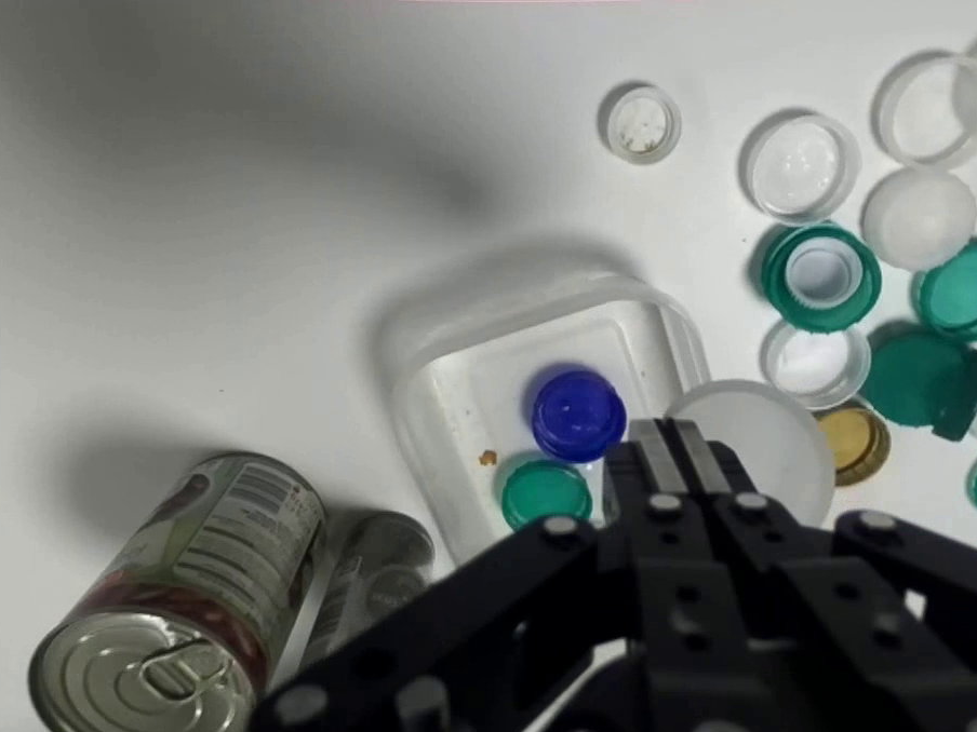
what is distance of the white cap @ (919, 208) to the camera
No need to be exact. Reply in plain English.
The camera is separated from the white cap @ (919, 208) by 283 millimeters.
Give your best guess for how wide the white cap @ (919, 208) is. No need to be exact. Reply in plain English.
The white cap @ (919, 208) is roughly 42 millimeters across.
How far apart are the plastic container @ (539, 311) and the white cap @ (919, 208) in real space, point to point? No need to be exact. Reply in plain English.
The real-world distance between the plastic container @ (539, 311) and the white cap @ (919, 208) is approximately 151 millimeters.
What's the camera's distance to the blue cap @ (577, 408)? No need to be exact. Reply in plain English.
From the viewpoint of this photo, the blue cap @ (577, 408) is 315 millimeters away.
